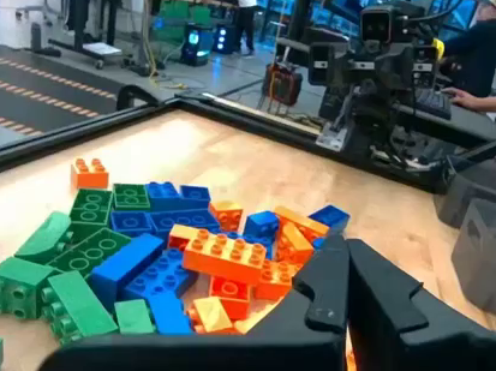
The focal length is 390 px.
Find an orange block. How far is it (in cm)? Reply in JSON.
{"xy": [220, 256], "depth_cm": 31.2}
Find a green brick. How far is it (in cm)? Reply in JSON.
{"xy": [78, 316], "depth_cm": 23.5}
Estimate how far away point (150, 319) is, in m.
0.25
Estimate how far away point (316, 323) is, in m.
0.06
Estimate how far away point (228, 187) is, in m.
0.51
